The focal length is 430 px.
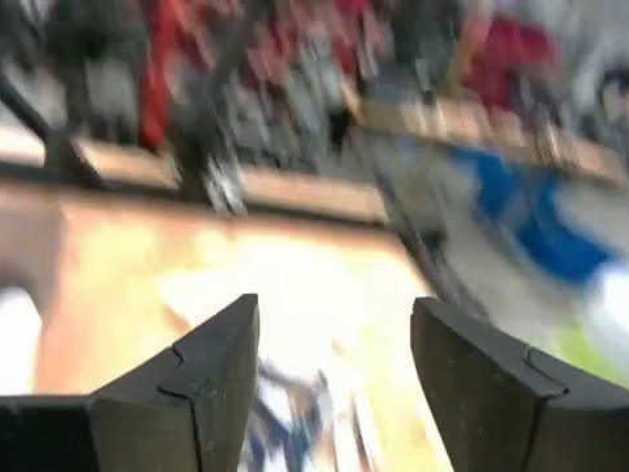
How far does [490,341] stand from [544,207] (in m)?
3.41

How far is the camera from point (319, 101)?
218.1 centimetres

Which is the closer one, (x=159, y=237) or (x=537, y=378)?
(x=537, y=378)

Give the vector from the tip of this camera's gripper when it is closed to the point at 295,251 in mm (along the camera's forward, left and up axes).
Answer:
(518, 34, -3)

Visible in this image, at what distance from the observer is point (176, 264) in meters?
0.52

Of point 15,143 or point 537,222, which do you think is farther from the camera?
point 537,222

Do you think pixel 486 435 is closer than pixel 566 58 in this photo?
Yes

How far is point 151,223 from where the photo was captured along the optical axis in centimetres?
58.8

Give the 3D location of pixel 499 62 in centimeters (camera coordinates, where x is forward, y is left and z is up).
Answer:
(388.2, -166.1, 156.3)

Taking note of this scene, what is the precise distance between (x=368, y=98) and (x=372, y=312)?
1.81 meters

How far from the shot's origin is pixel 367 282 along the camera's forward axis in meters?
0.60

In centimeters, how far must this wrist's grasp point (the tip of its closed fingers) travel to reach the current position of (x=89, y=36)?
35.2

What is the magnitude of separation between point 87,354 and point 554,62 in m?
4.61

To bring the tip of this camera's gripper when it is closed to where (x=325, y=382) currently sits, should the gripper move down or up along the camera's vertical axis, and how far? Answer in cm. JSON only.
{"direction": "down", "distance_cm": 12.5}

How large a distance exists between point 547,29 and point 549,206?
6.021 feet

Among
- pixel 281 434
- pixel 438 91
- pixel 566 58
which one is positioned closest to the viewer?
pixel 281 434

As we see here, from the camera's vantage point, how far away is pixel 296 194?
767 millimetres

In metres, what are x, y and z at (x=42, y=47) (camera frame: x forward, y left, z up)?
(0.335, 0.225, 0.155)

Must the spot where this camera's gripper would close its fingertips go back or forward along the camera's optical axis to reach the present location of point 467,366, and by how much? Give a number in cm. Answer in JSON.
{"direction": "back", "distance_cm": 3.1}

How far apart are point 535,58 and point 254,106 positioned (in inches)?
118.82

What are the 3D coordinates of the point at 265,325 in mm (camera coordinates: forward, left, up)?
(467, 55, -100)

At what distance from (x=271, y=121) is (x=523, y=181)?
5.858ft

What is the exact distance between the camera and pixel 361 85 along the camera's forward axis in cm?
214.0

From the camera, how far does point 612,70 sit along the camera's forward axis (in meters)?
4.00

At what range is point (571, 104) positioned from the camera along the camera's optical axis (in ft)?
13.16

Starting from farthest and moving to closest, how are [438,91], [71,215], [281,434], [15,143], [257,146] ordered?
[438,91] → [257,146] → [15,143] → [71,215] → [281,434]

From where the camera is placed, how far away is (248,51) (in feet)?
1.99
